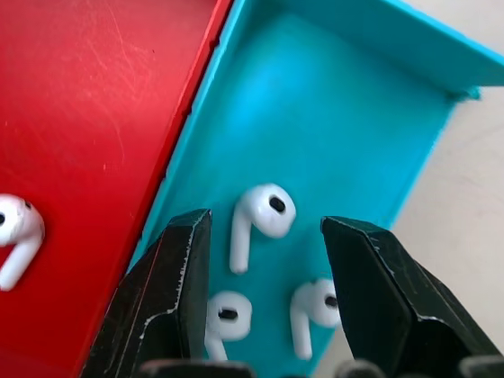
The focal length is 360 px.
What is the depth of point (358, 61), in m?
0.107
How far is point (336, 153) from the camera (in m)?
0.112
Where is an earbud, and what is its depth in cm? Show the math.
Pixel: (256, 217)
Opposite edges: (230, 245), (287, 193)
Apparent size = √((287 − 230)² + (245 − 193)²) = 77 px
Physical size ≈ 2.3 cm
Distance = focal length × physical size / apparent size = 360 × 2.3 / 77 = 10.8 cm
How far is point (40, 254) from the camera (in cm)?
11.6
